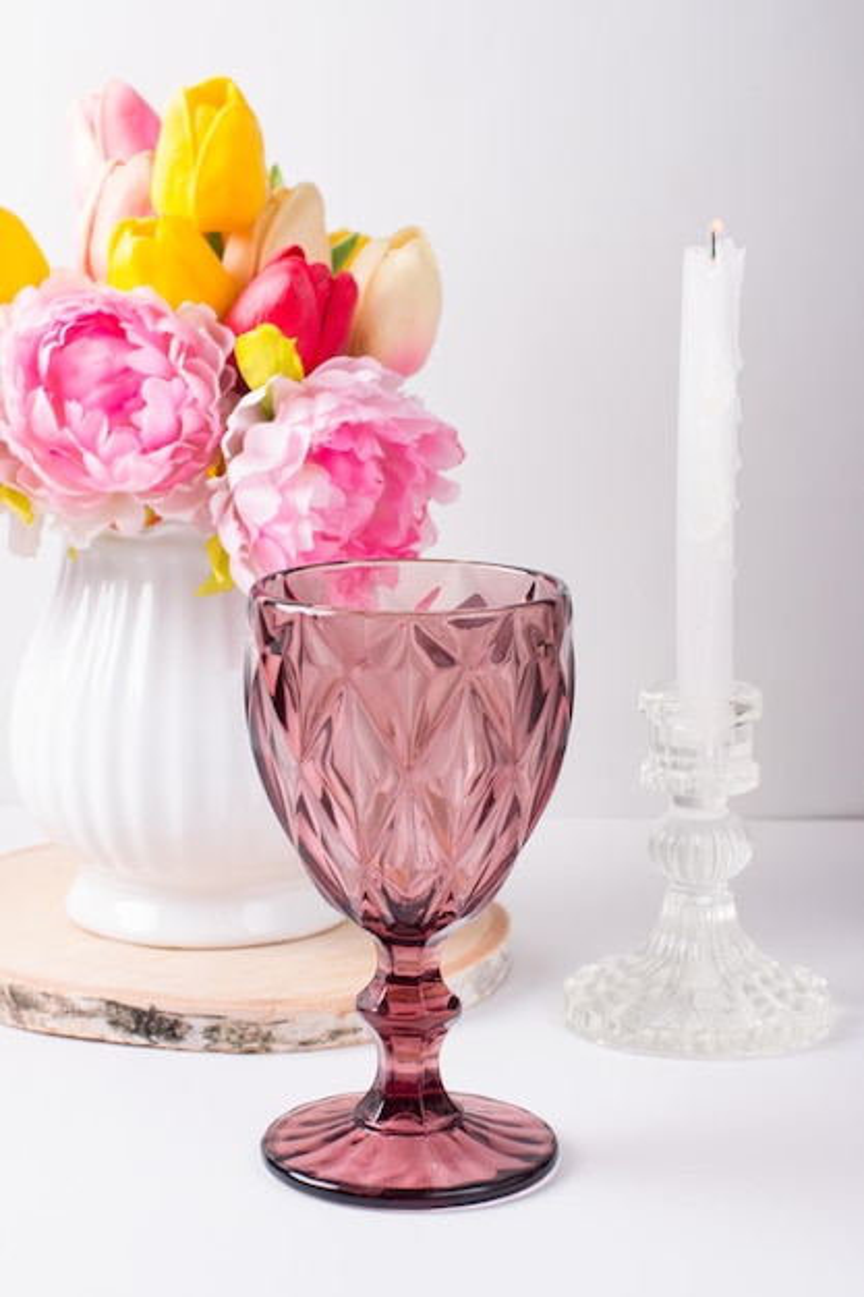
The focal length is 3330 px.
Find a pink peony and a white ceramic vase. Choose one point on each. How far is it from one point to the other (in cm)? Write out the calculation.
Pink peony: at (330, 471), depth ≈ 98.1 cm
White ceramic vase: at (152, 753), depth ≈ 103.2 cm
Difference in the image plane ≈ 10.2 cm
Depth difference = 103.2 − 98.1 = 5.1 cm
Total distance = √(difference in the image plane² + depth difference²) = √(10.2² + 5.1²) = 11.4 cm
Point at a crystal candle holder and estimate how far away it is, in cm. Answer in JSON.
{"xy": [701, 908], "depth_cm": 102.8}
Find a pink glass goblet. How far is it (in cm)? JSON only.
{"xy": [409, 833], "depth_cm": 87.0}
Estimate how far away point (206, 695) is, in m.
1.04
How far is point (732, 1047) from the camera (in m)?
0.99
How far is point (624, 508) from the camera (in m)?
1.28
